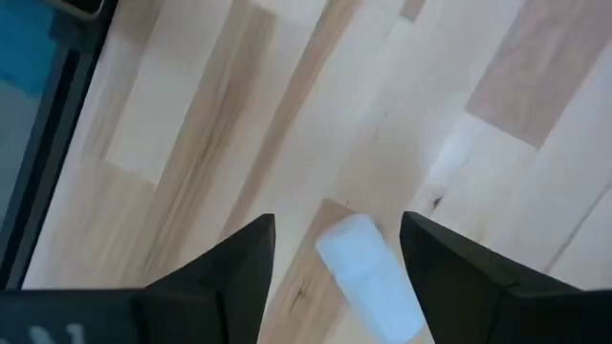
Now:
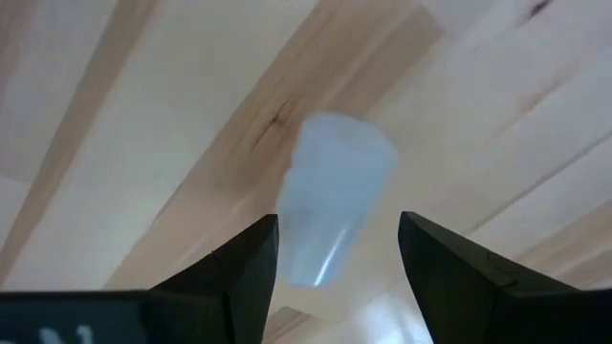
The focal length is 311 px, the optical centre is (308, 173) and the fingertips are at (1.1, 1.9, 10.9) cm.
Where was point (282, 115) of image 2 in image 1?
[304, 289]
